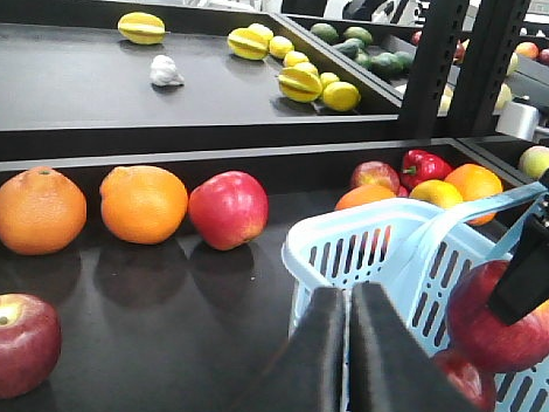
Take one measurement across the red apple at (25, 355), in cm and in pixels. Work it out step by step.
Actual span ≈ 7.8 cm
Edges: (25, 294), (25, 392)
Span in pixels = 392 − 294 = 98 px
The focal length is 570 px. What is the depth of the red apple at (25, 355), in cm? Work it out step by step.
Depth = focal length × actual span / span in pixels = 570 × 7.8 / 98 = 45.4 cm
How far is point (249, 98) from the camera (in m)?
1.194
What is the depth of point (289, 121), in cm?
95.8
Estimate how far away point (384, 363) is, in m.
0.084
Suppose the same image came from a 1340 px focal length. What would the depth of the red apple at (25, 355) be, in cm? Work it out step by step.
Depth = focal length × actual span / span in pixels = 1340 × 7.8 / 98 = 106.7 cm
